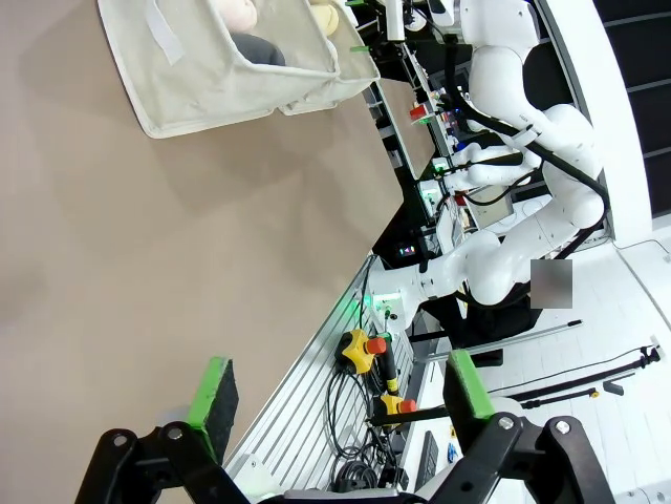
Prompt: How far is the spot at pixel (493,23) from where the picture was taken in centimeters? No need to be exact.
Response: 49 cm

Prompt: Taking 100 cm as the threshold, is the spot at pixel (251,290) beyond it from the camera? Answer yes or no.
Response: no

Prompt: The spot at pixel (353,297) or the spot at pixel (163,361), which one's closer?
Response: the spot at pixel (163,361)

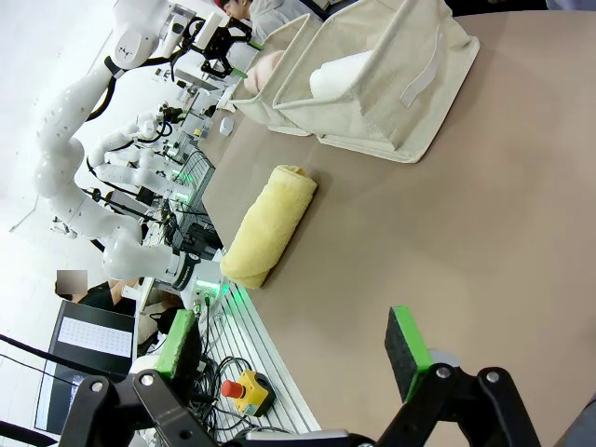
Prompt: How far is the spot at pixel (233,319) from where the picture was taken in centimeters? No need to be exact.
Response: 94 cm

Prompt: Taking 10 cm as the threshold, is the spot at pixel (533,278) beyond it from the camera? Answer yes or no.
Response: yes

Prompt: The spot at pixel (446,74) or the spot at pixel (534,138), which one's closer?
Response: the spot at pixel (534,138)

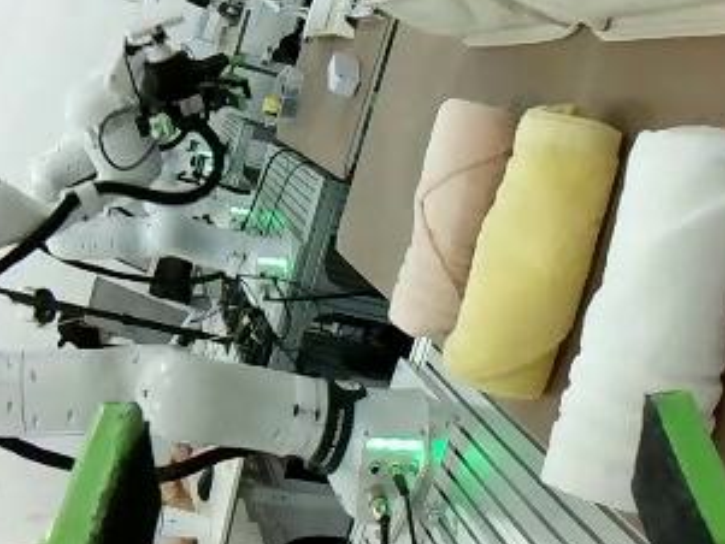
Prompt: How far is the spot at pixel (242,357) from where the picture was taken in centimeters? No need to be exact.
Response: 248 cm

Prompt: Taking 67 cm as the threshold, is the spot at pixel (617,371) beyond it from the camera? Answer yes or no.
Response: no

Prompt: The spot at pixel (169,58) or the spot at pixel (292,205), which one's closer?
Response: the spot at pixel (169,58)

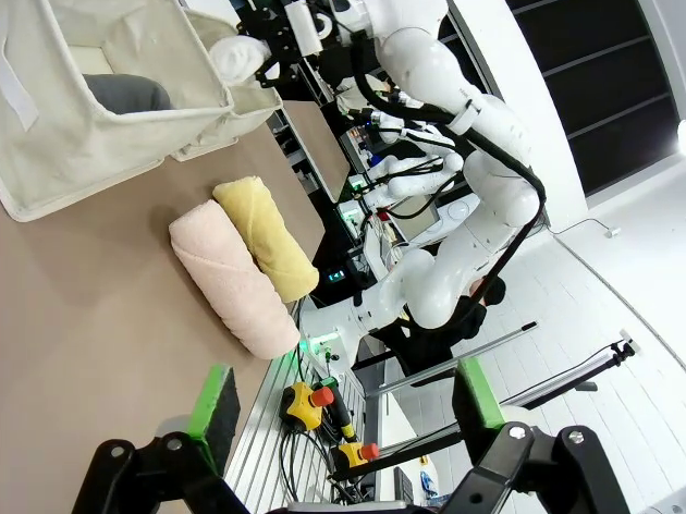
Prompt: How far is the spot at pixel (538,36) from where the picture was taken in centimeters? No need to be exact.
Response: 364 cm

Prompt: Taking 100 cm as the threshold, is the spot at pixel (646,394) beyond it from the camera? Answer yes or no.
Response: yes

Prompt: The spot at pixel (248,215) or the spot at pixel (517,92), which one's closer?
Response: the spot at pixel (248,215)

